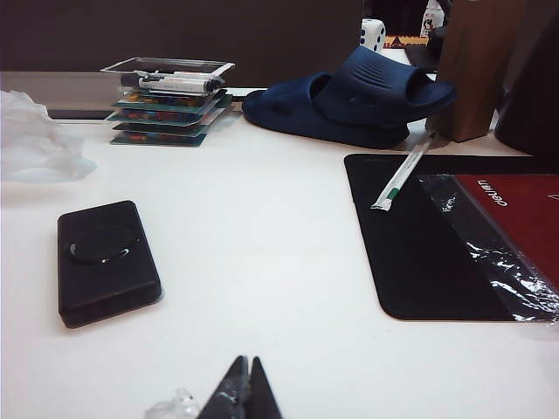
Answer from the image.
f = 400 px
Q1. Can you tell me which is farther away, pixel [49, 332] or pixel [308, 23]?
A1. pixel [308, 23]

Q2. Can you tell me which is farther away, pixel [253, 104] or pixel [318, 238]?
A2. pixel [253, 104]

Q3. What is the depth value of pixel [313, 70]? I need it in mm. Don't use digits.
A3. seven hundred nineteen millimetres

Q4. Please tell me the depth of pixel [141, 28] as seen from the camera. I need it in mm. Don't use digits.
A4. six hundred eighty-eight millimetres

